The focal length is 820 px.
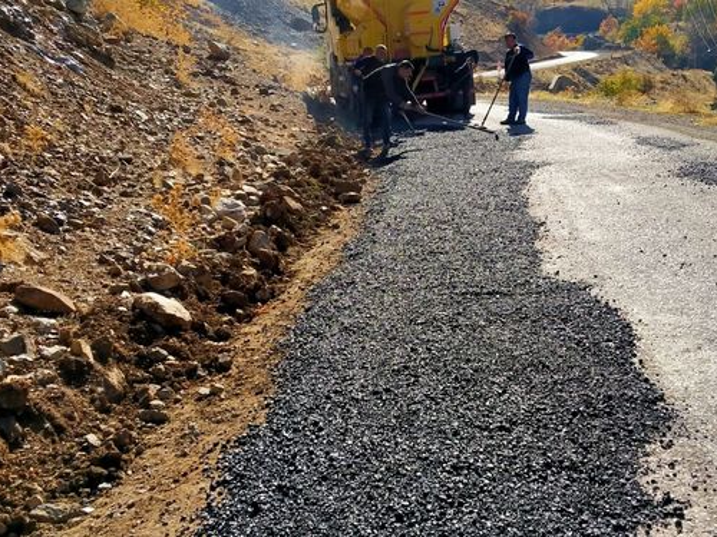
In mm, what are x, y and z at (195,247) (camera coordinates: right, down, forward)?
(-1653, -219, 8347)

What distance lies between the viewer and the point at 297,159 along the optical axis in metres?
12.2

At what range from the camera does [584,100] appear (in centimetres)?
2514

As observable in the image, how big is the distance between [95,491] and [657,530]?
317 centimetres

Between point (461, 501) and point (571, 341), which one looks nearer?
point (461, 501)

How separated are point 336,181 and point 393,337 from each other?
5467mm

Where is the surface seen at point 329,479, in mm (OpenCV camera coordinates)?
(-166, 1195, 4632)

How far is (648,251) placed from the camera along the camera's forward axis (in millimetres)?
7969

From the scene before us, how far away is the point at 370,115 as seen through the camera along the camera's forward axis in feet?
45.7

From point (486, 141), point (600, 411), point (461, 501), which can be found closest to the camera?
point (461, 501)

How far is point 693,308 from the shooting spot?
654 centimetres

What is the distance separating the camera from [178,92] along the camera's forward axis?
13353 mm

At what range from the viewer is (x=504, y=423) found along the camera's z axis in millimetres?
5004

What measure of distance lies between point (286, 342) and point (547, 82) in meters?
38.3

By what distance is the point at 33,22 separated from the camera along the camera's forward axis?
11934 millimetres

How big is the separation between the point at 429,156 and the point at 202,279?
6390 millimetres

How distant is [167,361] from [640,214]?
18.6 feet

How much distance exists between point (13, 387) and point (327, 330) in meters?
2.52

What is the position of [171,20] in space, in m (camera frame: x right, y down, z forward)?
(-4.42, -5.86, 19.41)

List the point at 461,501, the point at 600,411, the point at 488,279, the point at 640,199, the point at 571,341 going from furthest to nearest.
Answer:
the point at 640,199 → the point at 488,279 → the point at 571,341 → the point at 600,411 → the point at 461,501

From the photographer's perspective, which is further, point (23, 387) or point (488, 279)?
point (488, 279)

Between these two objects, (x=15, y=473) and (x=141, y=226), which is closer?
(x=15, y=473)

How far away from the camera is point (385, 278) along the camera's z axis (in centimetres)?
786
